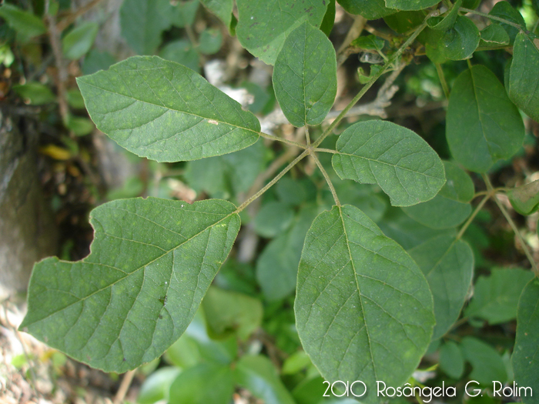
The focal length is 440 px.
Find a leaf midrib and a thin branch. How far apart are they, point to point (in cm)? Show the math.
Leaf midrib: pixel (128, 274), depth ≈ 14.1 cm
Thin branch: pixel (374, 79), depth ≈ 15.7 cm
Difference across the image ≈ 10.6 cm
Depth difference = 15.7 - 14.1 = 1.6 cm
Distance = √(difference across the image² + depth difference²) = √(10.6² + 1.6²) = 10.7 cm
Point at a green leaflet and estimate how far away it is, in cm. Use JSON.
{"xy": [132, 281], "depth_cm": 14.1}
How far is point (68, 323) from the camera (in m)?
0.13
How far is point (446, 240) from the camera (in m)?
0.20
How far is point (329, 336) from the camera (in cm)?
14.0
